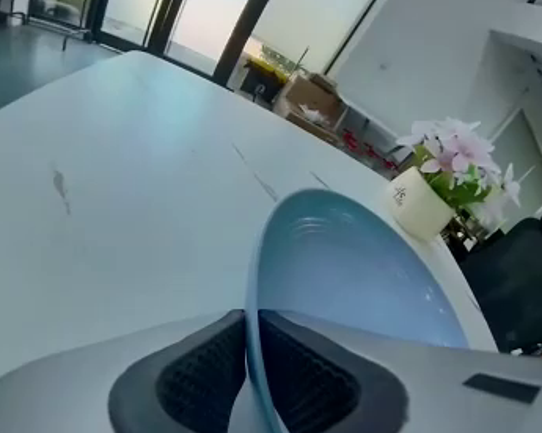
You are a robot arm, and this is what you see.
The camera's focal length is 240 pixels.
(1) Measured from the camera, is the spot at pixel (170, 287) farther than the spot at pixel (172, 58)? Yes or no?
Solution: No.
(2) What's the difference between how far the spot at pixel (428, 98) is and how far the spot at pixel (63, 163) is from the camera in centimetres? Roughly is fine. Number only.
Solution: 199
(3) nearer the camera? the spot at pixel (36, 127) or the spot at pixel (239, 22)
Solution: spot at pixel (36, 127)
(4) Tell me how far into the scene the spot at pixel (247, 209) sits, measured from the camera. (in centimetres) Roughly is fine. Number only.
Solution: 20
